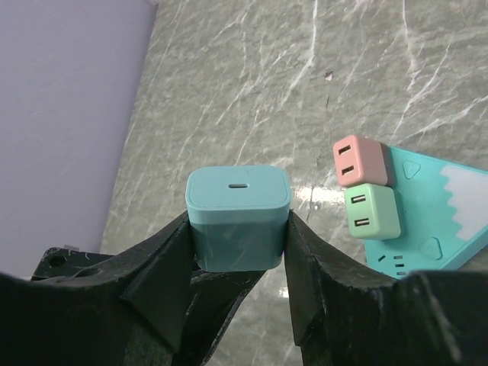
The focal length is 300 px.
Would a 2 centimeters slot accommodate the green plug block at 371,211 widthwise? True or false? False
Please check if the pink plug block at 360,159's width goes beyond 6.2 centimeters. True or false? False
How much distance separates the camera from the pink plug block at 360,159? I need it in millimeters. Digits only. 233
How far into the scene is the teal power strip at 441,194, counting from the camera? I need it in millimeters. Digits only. 226
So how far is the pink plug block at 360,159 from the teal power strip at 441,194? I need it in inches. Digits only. 2.6
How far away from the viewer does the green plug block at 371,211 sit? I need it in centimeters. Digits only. 21.9
